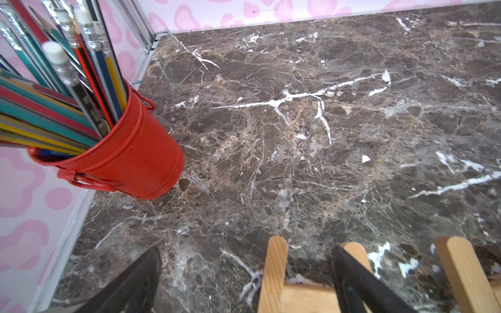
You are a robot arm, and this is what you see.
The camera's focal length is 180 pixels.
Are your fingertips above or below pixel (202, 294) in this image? Above.
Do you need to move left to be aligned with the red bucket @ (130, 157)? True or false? True.
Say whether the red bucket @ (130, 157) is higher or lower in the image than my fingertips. Higher.
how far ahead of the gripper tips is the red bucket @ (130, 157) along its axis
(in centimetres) 9 cm.
